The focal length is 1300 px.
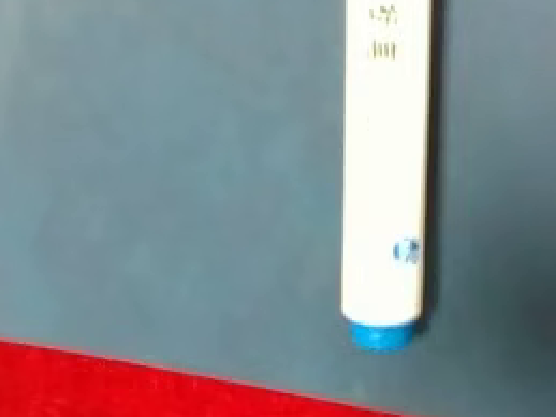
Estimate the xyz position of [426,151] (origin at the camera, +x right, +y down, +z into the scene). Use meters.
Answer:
(0.029, -0.011, 0.257)

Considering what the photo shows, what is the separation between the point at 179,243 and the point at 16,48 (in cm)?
5.1

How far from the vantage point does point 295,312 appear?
27.8 cm

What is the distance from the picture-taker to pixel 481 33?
0.257 m

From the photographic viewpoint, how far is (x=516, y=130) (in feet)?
0.862

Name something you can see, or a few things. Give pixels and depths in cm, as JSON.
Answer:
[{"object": "pen", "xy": [391, 69], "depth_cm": 24.8}, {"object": "cover", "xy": [121, 91], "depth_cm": 26.4}]

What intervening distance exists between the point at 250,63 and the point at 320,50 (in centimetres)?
1.4

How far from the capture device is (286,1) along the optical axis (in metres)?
0.256

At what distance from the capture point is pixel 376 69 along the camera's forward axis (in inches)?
9.78

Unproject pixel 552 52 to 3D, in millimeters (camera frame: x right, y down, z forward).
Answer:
(54, -31, 258)

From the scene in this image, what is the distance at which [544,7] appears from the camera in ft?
0.836

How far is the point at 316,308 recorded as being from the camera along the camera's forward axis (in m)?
0.277

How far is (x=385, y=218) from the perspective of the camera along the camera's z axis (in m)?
0.256

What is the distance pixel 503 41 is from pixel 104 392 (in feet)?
0.404

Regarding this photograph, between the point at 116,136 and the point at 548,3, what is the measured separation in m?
0.090

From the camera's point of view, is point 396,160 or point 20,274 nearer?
point 396,160

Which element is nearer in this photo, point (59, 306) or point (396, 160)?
point (396, 160)
